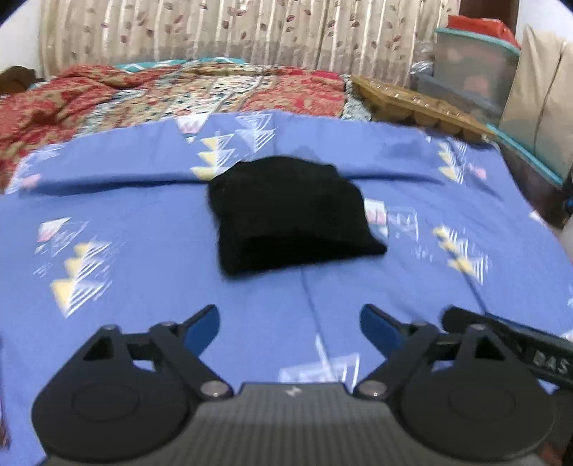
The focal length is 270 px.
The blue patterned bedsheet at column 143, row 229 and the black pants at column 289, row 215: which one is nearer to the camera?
The black pants.
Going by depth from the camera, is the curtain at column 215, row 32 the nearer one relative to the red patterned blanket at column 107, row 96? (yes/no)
No.
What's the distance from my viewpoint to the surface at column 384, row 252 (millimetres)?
351 mm.
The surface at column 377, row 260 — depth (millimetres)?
346 mm.
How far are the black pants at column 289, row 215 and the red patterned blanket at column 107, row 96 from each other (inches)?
27 in.
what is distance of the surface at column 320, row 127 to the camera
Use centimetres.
52 cm.
